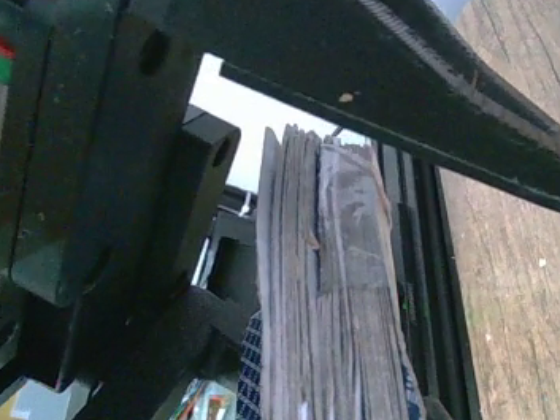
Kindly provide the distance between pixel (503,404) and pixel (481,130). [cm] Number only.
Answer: 27.8
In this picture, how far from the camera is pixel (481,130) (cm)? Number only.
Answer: 8.1
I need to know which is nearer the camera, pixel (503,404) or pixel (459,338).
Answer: pixel (503,404)
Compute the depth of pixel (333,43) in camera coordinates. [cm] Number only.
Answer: 7.7
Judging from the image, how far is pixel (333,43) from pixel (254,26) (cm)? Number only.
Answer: 1.0
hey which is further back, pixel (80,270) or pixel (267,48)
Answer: pixel (80,270)
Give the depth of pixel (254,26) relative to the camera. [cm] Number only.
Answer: 7.6
